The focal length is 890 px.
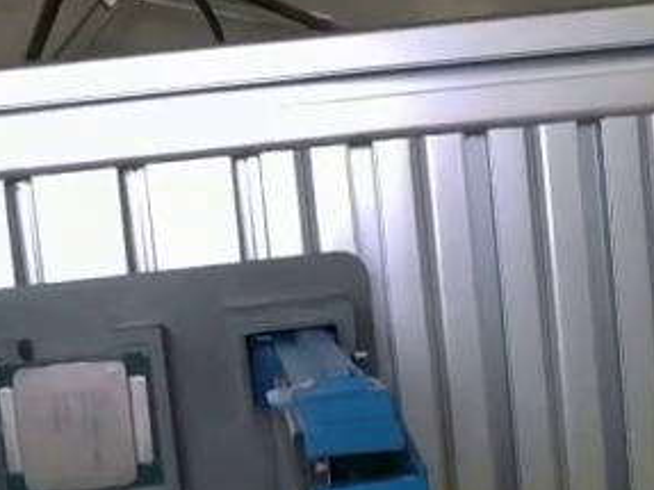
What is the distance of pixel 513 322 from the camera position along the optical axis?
12.45 inches

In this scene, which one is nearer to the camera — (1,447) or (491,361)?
(1,447)

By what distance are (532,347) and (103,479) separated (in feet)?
0.51

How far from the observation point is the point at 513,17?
0.31 metres

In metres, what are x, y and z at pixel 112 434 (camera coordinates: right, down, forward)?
(-0.070, 0.062, 0.287)

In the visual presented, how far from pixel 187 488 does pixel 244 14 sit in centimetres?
81.3

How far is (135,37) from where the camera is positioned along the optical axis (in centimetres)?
100.7

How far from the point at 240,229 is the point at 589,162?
0.12 meters

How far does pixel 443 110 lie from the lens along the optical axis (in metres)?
0.31

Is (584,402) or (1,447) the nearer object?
(1,447)

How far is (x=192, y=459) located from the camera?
0.989 ft

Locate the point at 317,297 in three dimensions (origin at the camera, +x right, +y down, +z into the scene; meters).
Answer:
(-0.003, 0.018, 0.299)

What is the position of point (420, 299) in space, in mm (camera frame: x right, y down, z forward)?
(32, 19, 314)

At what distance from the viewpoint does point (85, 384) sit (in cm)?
28.6

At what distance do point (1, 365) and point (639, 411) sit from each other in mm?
221

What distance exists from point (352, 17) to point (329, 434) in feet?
3.32

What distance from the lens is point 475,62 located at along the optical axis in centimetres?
31.4

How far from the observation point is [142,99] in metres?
0.31

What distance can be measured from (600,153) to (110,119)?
17.2cm

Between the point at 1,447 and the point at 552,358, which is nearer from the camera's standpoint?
the point at 1,447

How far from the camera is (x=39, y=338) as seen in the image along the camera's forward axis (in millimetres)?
296
